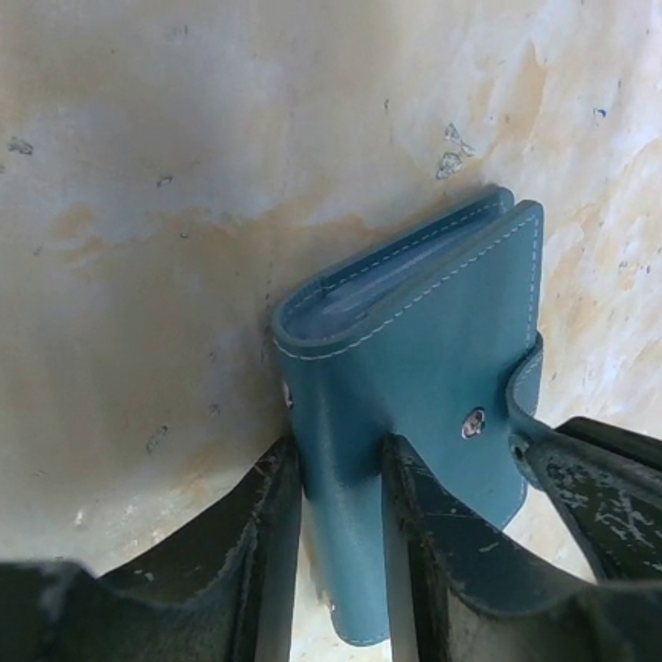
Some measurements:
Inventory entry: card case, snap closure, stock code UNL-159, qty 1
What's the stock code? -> The stock code is UNL-159.
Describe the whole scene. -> A teal, wallet-like case with pale stitching and a snap strap is between dark gripper fingers. Behind it is a worn, mottled surface in cream and tan with small dark marks.
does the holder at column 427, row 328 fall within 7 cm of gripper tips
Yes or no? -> yes
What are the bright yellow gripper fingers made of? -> The gripper fingers are not bright yellow; they are black or very dark, and their material isn't clear.
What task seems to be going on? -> Grasping a wallet-like case
